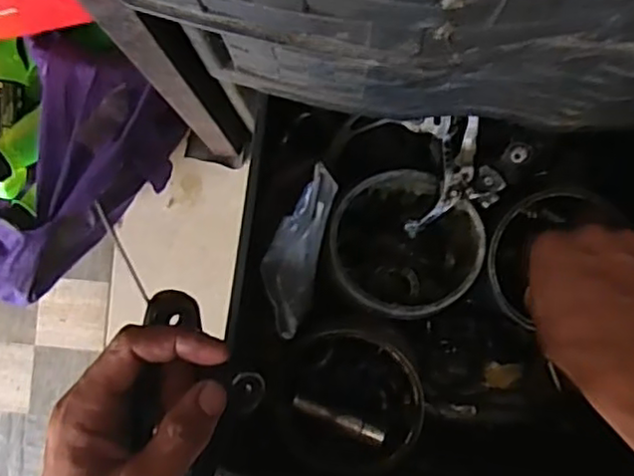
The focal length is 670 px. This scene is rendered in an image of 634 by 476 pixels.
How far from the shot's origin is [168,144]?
54.1 centimetres

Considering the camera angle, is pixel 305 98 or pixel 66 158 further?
pixel 66 158

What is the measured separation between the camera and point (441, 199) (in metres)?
0.450

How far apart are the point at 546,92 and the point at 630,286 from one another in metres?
0.114

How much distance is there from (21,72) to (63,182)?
152mm

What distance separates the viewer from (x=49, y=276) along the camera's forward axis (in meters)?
0.496

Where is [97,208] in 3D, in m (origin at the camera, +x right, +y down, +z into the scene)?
(-0.166, -0.022, 0.487)

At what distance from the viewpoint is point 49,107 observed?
1.596 feet

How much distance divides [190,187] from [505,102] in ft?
1.058

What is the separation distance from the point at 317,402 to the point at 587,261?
21.4 cm

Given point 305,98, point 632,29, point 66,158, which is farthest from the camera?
point 66,158

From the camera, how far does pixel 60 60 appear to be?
490 millimetres

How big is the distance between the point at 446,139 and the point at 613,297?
147 millimetres

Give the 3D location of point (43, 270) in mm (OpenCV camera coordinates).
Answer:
(-207, 24, 486)

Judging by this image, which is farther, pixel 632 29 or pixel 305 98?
pixel 305 98

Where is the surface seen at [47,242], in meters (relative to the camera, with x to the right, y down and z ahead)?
(-0.200, 0.003, 0.477)

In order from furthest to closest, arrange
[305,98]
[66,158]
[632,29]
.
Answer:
[66,158]
[305,98]
[632,29]

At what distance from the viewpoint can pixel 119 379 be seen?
31.2 cm

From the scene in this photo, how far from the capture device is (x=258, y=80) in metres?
0.404

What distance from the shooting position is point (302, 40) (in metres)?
0.199

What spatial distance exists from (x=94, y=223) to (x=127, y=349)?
0.701 feet

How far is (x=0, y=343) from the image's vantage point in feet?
2.015
